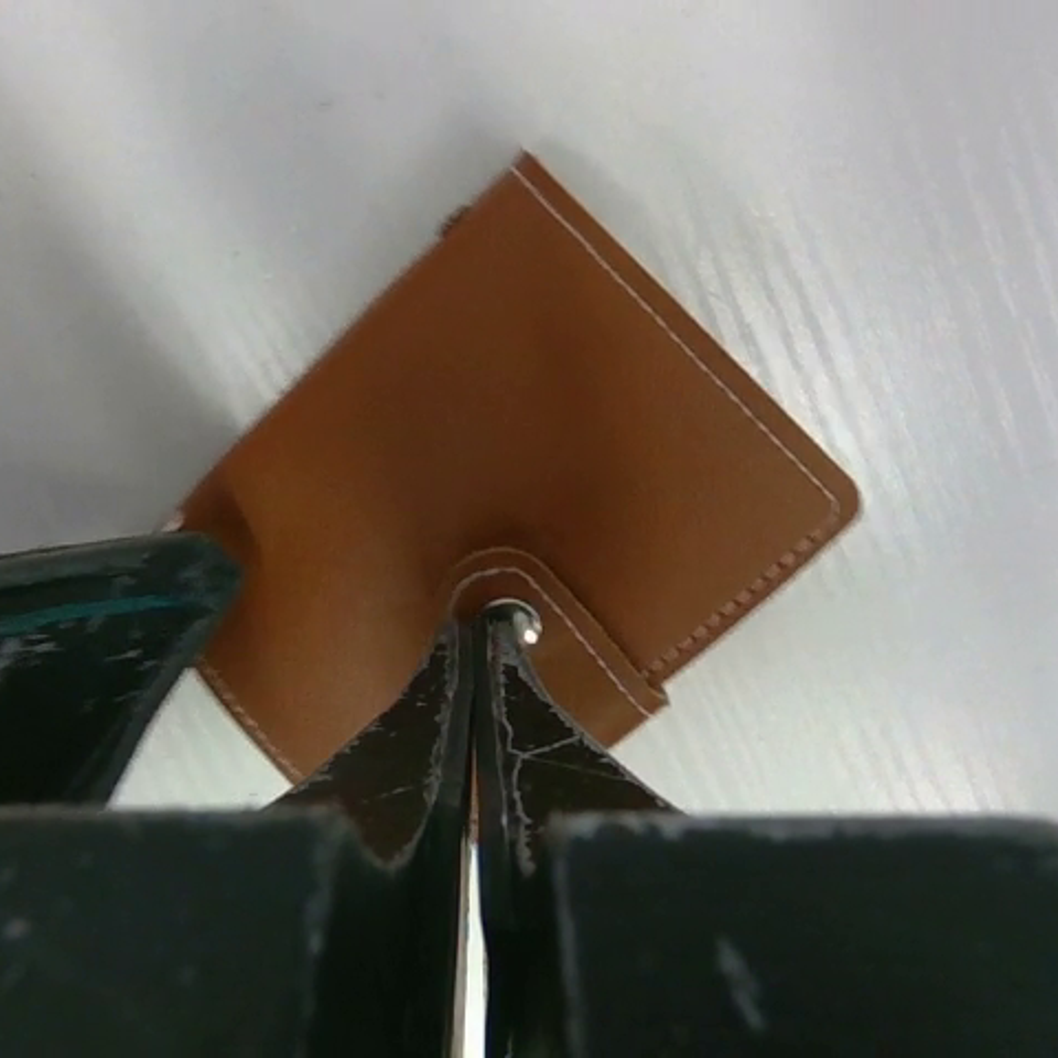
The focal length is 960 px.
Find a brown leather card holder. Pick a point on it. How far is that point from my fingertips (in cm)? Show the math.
Where the fingertips would meet: at (472, 640), depth: about 15.0 cm
Brown leather card holder: at (530, 450), depth: about 15.0 cm
Ahead = object depth - fingertip depth = 15.0 - 15.0 = 0.0 cm
Right of the fingertips: about 0.9 cm
Down from the fingertips: about -3.0 cm
Straight-line distance = sqrt(ahead^2 + right^2 + down^2) = sqrt(0.0^2 + 0.9^2 + (-3.0)^2) = 3.1 cm
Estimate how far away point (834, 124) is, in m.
0.151
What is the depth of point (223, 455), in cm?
16.5
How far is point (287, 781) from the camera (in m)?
0.174
